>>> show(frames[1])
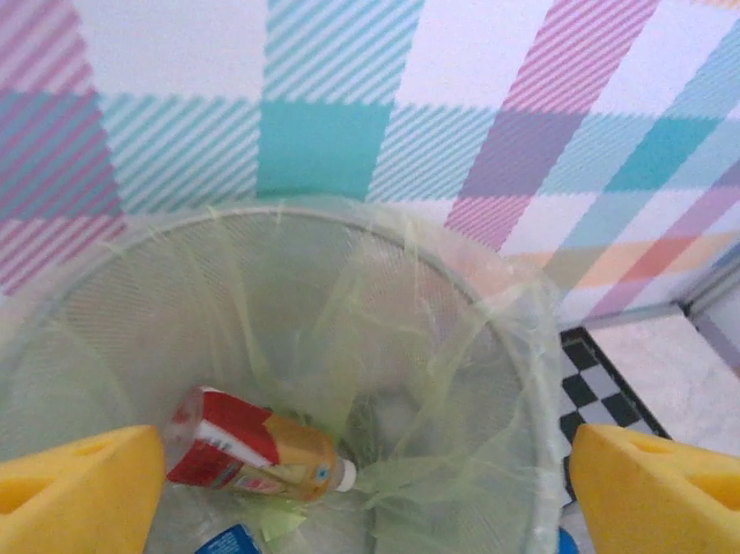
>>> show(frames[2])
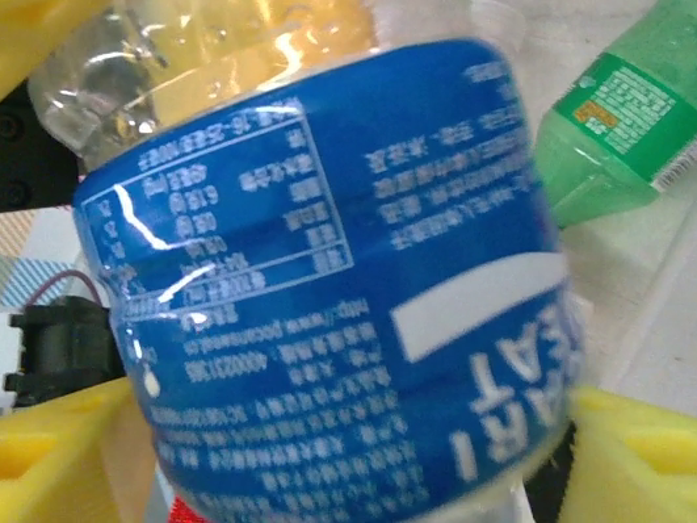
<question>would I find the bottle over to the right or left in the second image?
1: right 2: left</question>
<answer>1: right</answer>
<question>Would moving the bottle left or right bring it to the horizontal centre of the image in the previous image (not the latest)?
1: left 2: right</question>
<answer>2: right</answer>
